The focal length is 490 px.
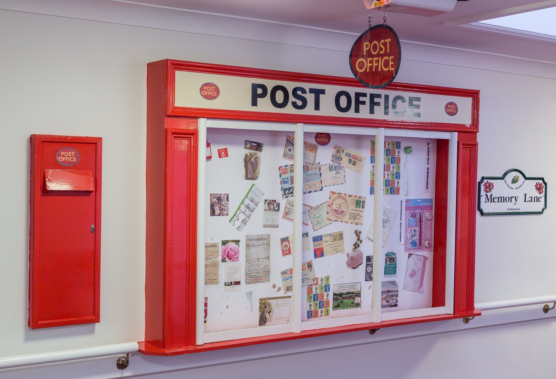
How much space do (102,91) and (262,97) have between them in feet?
3.07

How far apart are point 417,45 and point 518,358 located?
111 inches

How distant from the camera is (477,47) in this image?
3764 mm

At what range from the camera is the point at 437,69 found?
3732 mm

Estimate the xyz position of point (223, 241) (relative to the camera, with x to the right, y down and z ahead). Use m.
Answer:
(-0.34, 0.33, 3.04)

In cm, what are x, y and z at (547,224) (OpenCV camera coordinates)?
(237, 31, 426)

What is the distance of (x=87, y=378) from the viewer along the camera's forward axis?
109 inches

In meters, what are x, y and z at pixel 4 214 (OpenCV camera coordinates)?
(-1.45, 0.13, 2.58)

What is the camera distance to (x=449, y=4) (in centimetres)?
258

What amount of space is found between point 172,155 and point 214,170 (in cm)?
32

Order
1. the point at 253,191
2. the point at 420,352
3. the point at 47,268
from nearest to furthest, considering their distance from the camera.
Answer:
1. the point at 47,268
2. the point at 253,191
3. the point at 420,352

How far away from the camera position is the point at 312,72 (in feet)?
10.8

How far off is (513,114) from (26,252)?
3.75 m

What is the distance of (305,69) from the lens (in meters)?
3.28

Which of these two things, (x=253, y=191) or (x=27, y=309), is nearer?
(x=27, y=309)

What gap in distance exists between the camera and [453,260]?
142 inches

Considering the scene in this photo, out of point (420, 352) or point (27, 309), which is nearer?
point (27, 309)

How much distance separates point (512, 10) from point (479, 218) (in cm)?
170

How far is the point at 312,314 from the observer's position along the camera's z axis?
331cm

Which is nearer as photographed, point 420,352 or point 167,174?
point 167,174

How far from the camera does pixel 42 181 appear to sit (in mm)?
2586

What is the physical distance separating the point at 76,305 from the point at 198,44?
1.68 metres

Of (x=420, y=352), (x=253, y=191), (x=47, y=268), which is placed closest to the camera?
(x=47, y=268)
